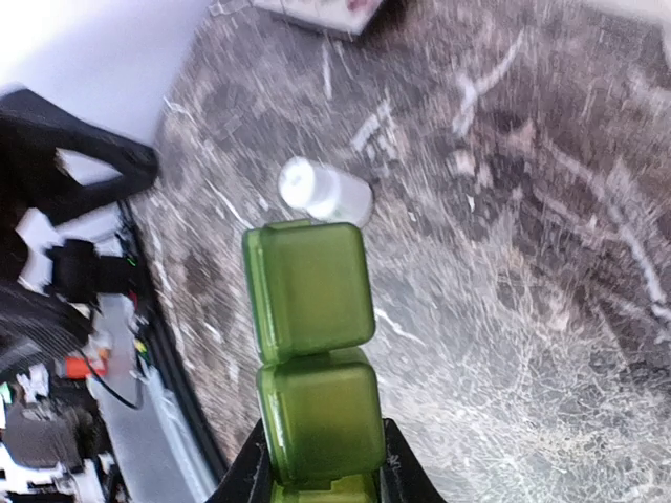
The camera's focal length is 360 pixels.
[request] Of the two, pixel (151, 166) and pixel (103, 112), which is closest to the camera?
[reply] Pixel (151, 166).
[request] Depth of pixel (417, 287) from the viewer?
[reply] Around 190 mm.
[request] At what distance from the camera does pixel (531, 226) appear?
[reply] Around 150 mm.
